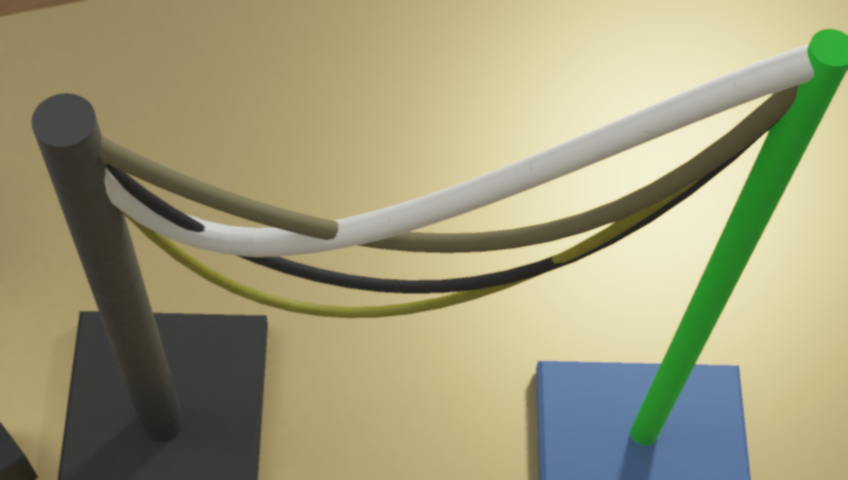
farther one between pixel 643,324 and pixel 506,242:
pixel 643,324
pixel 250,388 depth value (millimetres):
710
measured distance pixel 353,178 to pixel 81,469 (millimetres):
211
